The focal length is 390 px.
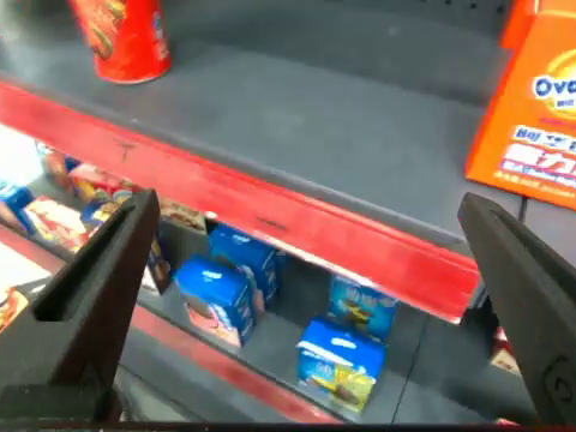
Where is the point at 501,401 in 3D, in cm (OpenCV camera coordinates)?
(31.1, 27.1, 56.9)

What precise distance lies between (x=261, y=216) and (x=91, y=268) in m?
0.186

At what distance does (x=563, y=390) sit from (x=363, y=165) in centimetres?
20.0

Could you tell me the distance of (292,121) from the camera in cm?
30.1

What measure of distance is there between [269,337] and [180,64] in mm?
460

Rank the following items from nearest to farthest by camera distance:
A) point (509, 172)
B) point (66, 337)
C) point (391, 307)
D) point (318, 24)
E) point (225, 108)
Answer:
point (66, 337) < point (509, 172) < point (225, 108) < point (318, 24) < point (391, 307)

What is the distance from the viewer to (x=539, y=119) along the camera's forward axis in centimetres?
20.4

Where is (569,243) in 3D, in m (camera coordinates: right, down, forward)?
(0.155, 0.015, 0.215)

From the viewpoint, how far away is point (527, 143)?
215 millimetres

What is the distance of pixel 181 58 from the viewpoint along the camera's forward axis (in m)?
0.380

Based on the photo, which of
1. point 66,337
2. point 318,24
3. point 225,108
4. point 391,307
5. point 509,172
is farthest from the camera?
point 391,307

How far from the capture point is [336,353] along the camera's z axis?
1.633 feet

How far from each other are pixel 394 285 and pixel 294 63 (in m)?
0.230

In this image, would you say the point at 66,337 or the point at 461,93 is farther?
the point at 461,93

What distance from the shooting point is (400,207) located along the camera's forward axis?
0.238 metres

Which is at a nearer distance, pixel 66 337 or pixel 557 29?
pixel 66 337

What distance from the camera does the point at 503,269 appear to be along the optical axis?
0.098m

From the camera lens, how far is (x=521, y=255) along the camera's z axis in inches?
3.67

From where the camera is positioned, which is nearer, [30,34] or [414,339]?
[30,34]

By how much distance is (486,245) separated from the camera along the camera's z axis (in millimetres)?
106

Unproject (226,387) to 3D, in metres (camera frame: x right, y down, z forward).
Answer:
(-0.111, 0.309, 0.705)

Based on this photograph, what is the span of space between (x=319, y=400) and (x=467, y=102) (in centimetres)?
46.5

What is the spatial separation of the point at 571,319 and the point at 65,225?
780 millimetres
